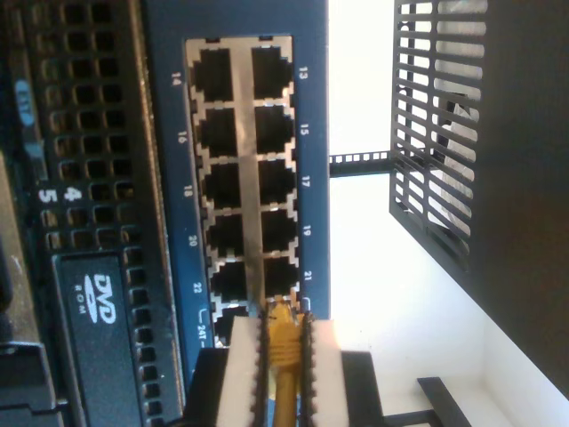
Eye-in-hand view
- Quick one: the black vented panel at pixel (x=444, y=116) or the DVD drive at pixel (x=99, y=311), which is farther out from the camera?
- The black vented panel
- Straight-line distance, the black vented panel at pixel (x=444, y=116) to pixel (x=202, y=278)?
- About 0.342 meters
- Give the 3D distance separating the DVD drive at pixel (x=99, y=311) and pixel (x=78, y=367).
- About 0.017 meters
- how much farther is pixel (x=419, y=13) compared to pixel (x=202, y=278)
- About 0.334 meters
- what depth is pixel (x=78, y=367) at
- About 0.139 meters
